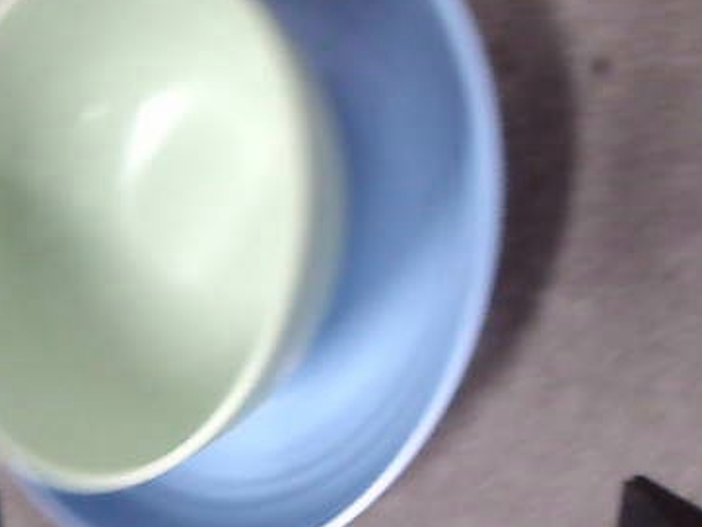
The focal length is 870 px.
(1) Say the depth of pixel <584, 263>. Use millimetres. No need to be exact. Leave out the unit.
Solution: 218
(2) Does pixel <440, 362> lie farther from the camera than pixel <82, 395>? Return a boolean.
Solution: false
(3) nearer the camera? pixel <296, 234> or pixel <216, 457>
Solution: pixel <296, 234>
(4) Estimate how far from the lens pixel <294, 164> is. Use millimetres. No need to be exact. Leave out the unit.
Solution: 200
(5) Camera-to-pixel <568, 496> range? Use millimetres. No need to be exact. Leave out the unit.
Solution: 217
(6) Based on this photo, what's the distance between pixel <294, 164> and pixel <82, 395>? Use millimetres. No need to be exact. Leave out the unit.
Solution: 103
